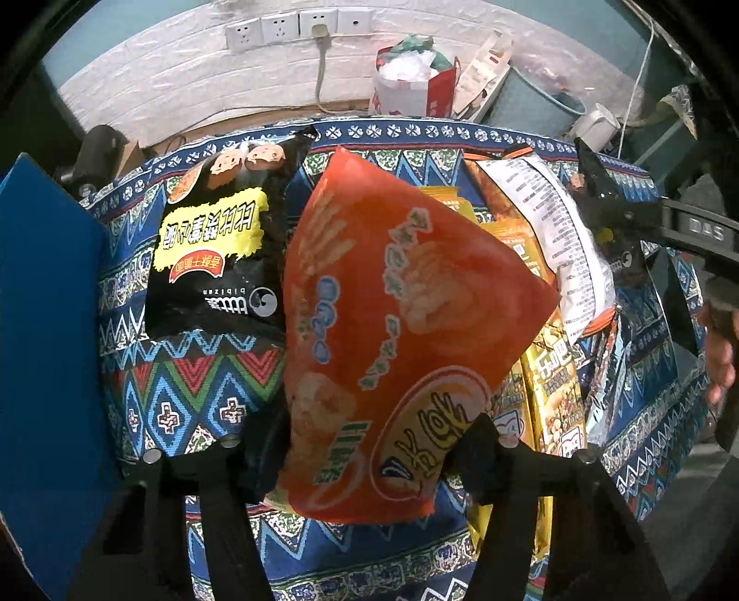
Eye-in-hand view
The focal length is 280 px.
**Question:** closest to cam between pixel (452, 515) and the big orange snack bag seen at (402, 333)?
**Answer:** The big orange snack bag seen at (402, 333).

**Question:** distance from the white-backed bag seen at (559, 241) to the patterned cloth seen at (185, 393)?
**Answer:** 22.8 cm.

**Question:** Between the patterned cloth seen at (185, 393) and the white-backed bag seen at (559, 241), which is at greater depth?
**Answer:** The white-backed bag.

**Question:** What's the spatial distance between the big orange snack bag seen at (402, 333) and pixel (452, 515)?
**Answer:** 13.7 cm.

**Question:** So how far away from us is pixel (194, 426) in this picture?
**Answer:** 11.3 cm.

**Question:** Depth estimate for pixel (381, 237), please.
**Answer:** 6.5 cm.

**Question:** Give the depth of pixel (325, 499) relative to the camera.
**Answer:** 9.1 cm.

